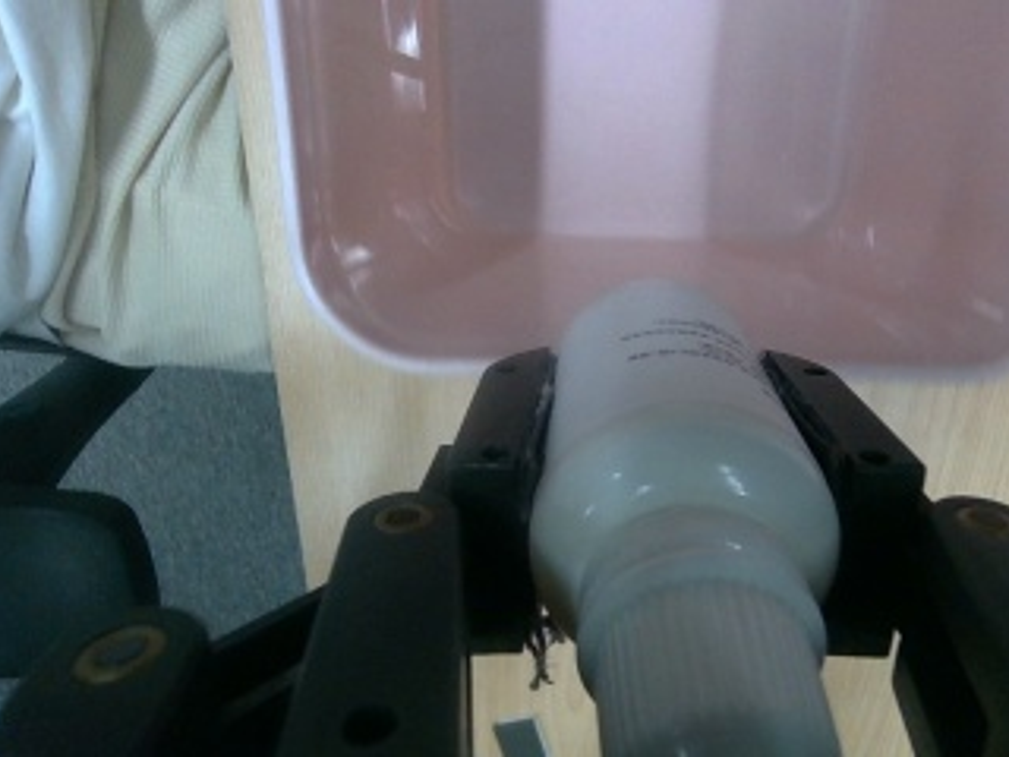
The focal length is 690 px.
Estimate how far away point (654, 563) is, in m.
0.063
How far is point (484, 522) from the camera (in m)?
0.077
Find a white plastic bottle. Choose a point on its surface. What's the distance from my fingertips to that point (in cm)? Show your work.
Where the fingertips would meet: pixel (639, 418), depth: about 11.2 cm
White plastic bottle: pixel (685, 515), depth: about 6.7 cm
Ahead = object depth - fingertip depth = 6.7 - 11.2 = -4.5 cm
Right of the fingertips: about 0.1 cm
Down from the fingertips: about 0.7 cm
Total distance = sqrt(ahead^2 + right^2 + down^2) = sqrt((-4.5)^2 + 0.1^2 + 0.7^2) = 4.6 cm
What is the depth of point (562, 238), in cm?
25.0
